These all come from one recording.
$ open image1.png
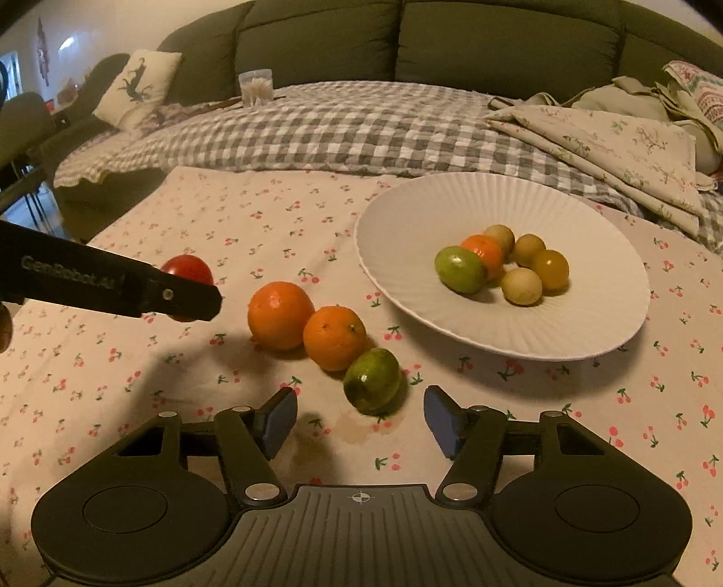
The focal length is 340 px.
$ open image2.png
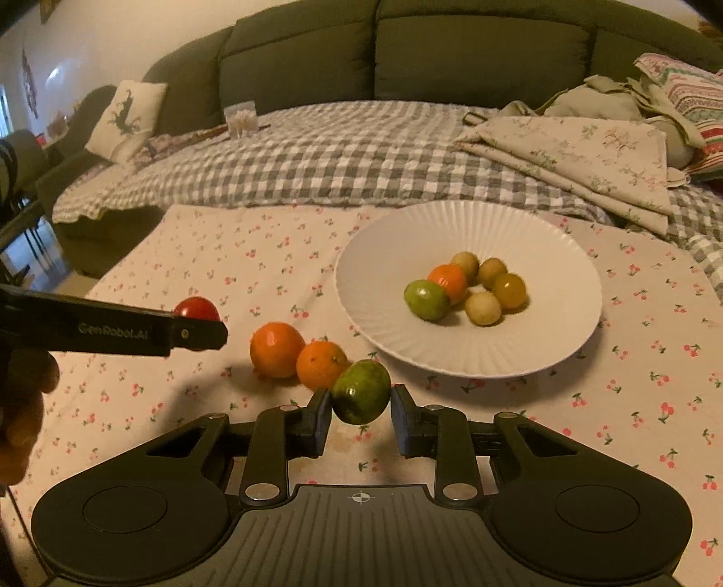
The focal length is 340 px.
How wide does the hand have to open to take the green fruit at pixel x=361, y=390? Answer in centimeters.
Approximately 2.8 cm.

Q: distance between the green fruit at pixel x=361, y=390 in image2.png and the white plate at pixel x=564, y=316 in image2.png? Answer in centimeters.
Approximately 17.4 cm.

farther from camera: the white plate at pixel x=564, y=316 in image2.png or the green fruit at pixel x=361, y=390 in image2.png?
The white plate.

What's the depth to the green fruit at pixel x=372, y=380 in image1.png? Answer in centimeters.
Approximately 16.4 cm.

